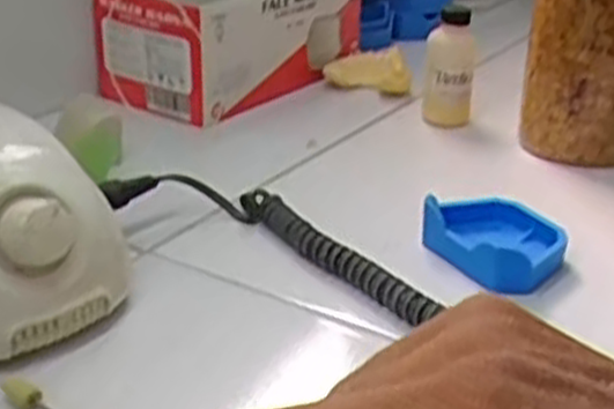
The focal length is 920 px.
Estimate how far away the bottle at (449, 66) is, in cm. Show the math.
Edges: (455, 4), (446, 128)
Physical span ≈ 9.1 cm
Span in pixels = √((455 − 446)² + (128 − 4)²) = 124 px
Distance from the camera = focal length × physical span ÷ span in pixels = 920 × 9.1 ÷ 124 = 67.5 cm
